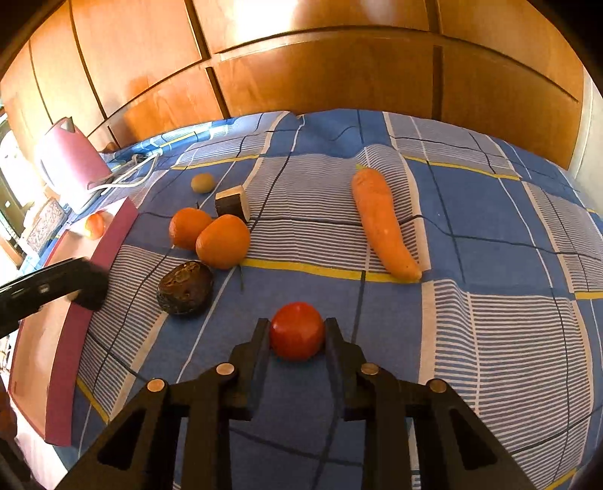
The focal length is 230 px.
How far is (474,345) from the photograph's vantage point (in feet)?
0.321

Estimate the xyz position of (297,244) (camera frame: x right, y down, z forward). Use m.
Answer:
(0.001, -0.013, 0.172)

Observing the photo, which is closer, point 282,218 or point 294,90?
point 282,218

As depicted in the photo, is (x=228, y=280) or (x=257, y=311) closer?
(x=257, y=311)

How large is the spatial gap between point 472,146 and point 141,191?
19.50 inches

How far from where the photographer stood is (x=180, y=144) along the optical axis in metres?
0.417

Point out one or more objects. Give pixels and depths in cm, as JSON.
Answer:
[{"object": "small kiwi", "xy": [202, 183], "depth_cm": 24.1}, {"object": "carrot", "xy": [383, 222], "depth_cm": 14.6}, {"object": "dark wrinkled fruit", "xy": [185, 288], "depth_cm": 13.9}, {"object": "red tomato", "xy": [297, 331], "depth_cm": 10.8}]

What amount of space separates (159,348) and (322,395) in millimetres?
113

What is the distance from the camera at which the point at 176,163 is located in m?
0.331

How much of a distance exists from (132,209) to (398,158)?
0.322 meters

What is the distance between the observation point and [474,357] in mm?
93

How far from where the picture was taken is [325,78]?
0.292 meters

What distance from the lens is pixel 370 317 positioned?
0.413 feet

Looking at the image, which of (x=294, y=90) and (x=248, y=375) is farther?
(x=294, y=90)

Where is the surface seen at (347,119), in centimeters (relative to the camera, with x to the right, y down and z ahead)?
(7.3, -20.3, 27.8)

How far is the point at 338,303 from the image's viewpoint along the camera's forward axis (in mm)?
137

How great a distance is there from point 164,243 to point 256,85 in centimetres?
32.8

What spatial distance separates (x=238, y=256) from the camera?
15.9 centimetres
